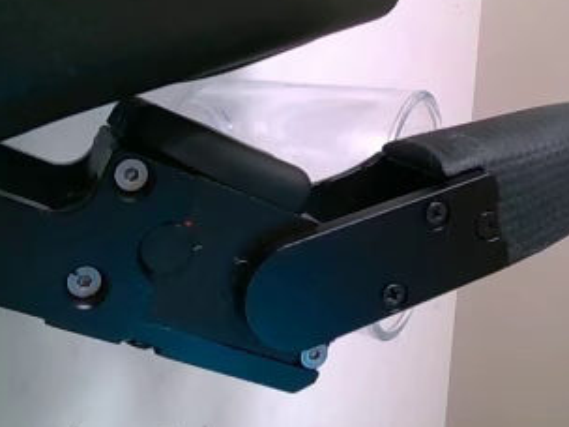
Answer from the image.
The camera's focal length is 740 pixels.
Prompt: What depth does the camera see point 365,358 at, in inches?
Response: 15.3 inches

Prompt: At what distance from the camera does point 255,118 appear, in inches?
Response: 8.6 inches

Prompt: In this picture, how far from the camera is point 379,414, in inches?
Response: 16.6 inches

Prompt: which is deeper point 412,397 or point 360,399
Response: point 412,397

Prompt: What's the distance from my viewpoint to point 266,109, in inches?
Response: 8.7 inches

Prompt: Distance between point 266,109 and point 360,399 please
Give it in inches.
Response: 8.3 inches

